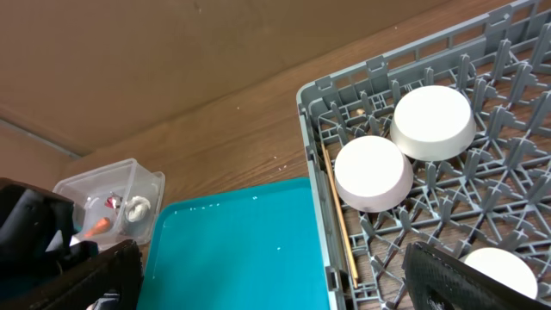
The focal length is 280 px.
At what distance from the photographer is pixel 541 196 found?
0.343 metres

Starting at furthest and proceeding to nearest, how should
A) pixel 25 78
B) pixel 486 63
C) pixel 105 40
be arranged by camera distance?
pixel 25 78, pixel 105 40, pixel 486 63

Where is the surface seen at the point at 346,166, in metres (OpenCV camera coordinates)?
(0.109, 0.019, 0.416)

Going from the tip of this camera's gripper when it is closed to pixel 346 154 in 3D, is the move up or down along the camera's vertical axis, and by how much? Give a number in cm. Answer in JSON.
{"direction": "up", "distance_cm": 3.4}

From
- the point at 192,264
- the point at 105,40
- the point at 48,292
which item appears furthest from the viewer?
the point at 105,40

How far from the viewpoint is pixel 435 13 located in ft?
1.961

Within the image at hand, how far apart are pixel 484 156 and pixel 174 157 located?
682 mm

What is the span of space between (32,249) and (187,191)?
409mm

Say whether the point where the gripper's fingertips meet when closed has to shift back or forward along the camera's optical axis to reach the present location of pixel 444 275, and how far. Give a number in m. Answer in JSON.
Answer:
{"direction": "back", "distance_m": 0.021}

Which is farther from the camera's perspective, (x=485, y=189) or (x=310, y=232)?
(x=310, y=232)

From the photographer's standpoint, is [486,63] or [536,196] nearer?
[536,196]

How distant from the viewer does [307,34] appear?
2.111ft

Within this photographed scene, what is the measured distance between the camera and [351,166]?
0.412 metres

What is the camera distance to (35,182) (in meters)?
0.913

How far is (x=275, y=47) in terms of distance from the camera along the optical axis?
67.0 cm

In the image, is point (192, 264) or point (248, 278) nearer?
point (248, 278)

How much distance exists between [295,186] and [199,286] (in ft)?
0.882

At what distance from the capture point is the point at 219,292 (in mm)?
513

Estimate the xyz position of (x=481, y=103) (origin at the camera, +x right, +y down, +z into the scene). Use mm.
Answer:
(328, -79, 435)

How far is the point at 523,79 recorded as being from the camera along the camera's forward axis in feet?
1.299

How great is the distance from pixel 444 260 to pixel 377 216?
1.283 feet

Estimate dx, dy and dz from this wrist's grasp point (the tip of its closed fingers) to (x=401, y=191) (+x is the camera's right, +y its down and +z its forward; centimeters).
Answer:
(18.1, 1.8, 29.7)

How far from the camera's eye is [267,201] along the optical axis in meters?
0.561

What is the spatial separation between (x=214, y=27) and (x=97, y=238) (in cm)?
53.1

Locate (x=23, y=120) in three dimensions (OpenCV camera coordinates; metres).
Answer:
(-0.756, -0.103, 0.839)

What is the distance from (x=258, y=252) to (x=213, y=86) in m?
0.461

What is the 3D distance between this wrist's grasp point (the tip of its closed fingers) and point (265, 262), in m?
0.437
